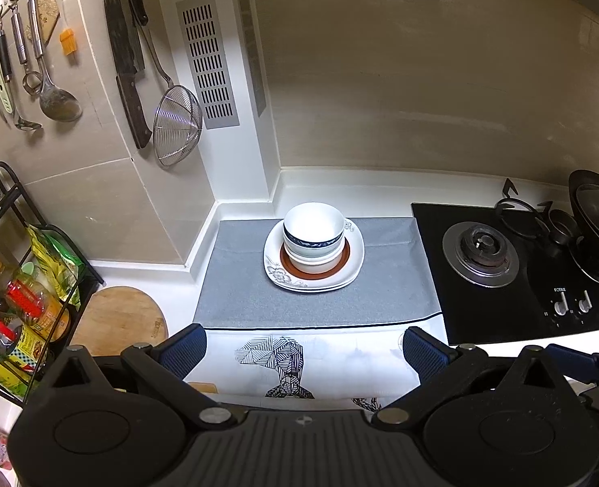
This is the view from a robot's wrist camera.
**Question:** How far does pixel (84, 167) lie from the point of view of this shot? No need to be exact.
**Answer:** 438 millimetres

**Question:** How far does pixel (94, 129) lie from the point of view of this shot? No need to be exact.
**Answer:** 383 millimetres

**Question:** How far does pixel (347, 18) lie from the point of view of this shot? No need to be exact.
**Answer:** 528 millimetres

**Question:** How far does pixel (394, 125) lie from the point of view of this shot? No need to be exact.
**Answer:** 707 millimetres

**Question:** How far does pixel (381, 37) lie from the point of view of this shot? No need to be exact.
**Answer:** 550 millimetres

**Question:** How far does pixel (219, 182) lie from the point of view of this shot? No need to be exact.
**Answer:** 720 millimetres

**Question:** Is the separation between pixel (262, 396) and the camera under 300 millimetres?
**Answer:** no

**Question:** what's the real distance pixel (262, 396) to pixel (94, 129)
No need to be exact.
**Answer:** 514 millimetres

